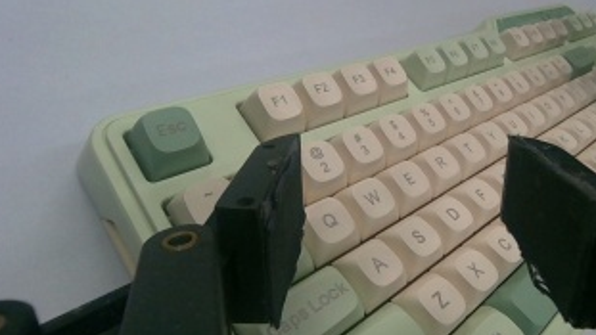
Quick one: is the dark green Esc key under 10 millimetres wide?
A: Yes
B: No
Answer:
B: No
